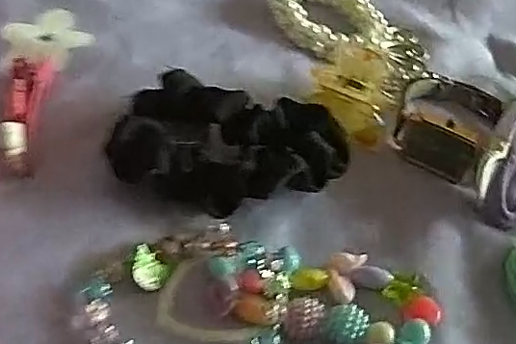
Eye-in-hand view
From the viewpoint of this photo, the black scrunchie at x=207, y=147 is 21 cm away.
